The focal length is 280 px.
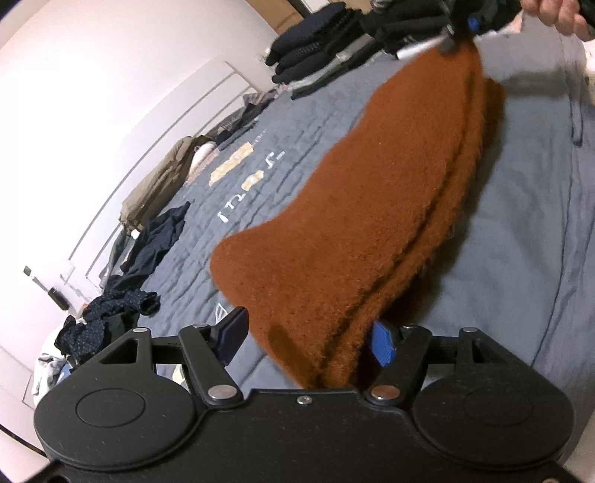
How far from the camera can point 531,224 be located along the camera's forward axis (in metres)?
0.13

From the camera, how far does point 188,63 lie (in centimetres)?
147.6

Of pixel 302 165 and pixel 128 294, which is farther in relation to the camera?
pixel 128 294

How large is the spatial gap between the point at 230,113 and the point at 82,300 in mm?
1645

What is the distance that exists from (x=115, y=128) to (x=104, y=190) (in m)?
0.40

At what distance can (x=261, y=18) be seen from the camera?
5.312ft

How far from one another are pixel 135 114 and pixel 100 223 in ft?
2.37

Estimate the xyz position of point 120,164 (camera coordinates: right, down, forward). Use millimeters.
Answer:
(-1138, -498, 1391)

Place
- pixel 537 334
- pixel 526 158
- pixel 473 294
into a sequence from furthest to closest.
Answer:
pixel 526 158
pixel 473 294
pixel 537 334

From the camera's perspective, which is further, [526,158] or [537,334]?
[526,158]

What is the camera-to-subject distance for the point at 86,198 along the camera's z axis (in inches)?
51.98

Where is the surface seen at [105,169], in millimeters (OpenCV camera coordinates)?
(-1238, -465, 1350)

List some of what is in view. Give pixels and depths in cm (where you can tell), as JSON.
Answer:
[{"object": "rust-brown fleece garment", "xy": [376, 208]}, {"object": "grey bed", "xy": [528, 208], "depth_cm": 14.2}]

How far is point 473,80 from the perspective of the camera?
0.631ft

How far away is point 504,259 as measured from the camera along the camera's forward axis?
0.451ft

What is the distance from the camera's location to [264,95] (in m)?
1.59

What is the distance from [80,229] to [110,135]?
2.024 feet

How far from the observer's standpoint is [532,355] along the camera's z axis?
9.4 cm
